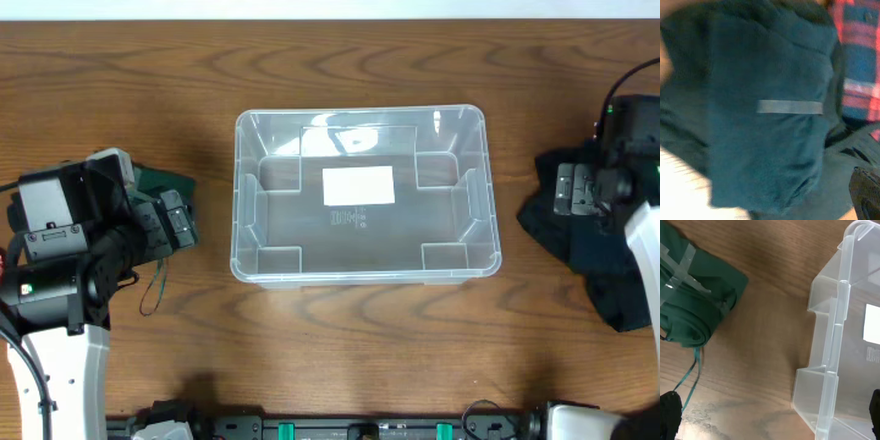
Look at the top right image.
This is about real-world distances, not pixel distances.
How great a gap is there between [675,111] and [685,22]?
0.344 ft

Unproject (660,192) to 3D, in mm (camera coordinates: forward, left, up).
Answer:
(229, 133, -100)

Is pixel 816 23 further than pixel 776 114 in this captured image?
Yes

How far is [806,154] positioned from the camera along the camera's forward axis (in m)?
0.232

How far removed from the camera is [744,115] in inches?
8.26

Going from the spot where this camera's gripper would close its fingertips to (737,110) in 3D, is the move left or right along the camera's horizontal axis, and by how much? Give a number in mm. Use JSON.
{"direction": "left", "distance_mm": 26}

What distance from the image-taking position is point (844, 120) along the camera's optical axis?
0.279 metres

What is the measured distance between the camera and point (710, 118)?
0.669 ft

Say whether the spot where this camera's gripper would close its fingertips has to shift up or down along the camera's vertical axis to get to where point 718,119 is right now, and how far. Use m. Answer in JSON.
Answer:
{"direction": "up", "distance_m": 0.024}

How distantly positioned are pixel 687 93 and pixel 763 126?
0.311 feet

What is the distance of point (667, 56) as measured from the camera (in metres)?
0.224

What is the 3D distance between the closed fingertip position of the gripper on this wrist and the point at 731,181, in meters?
0.136

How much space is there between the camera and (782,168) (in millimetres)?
227

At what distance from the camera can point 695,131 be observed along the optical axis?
0.225 meters

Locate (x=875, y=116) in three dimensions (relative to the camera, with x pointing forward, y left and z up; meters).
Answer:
(0.285, -0.144, -0.009)

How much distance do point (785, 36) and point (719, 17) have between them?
75 millimetres

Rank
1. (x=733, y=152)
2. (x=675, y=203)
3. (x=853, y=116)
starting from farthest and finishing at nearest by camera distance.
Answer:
(x=853, y=116)
(x=675, y=203)
(x=733, y=152)

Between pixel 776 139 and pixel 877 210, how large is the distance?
141mm

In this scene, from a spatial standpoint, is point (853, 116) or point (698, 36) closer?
point (698, 36)

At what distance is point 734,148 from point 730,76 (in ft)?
0.256

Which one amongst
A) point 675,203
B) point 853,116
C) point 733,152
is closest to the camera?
point 733,152

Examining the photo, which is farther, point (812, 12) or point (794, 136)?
point (812, 12)

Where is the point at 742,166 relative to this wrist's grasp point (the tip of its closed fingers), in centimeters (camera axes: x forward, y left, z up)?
(12.3, 2.2, -2.8)

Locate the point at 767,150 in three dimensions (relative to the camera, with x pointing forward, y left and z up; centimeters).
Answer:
(22.1, 0.3, -4.4)

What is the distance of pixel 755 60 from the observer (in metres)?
0.209

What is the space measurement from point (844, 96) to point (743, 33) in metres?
0.154

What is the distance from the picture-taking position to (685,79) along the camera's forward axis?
0.223 m
